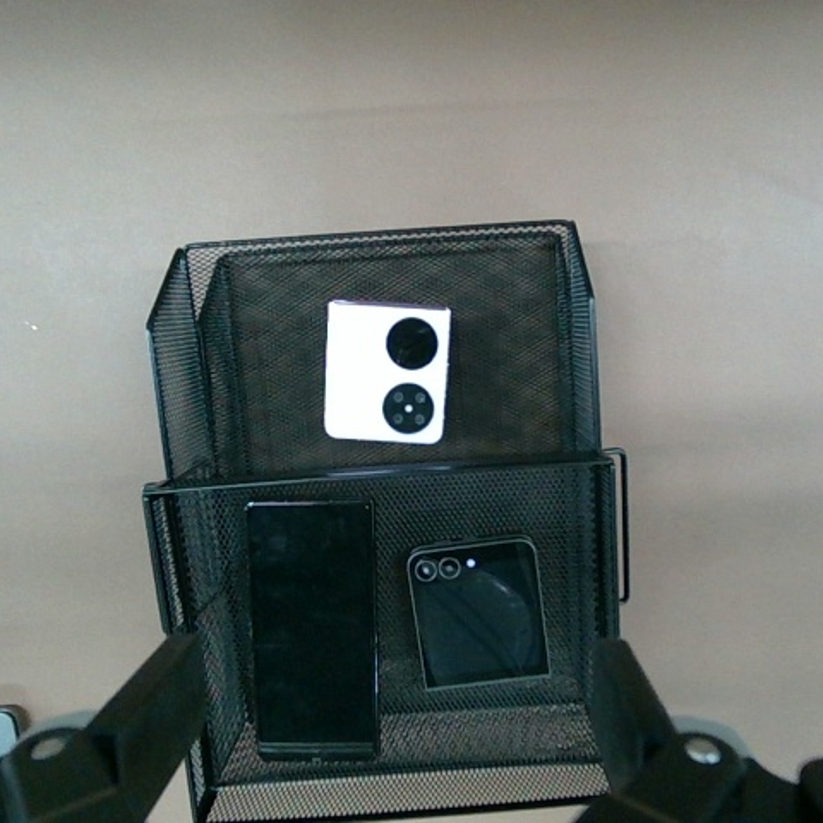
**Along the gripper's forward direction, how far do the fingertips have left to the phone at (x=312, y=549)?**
For the fingertips to be even with the phone at (x=312, y=549), the arm must advance 0.200 m.

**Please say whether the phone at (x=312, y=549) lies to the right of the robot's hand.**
nope

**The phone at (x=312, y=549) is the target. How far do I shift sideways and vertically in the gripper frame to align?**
To line the gripper up with the phone at (x=312, y=549) in its own frame, it should move 0.062 m left and 0.038 m down.

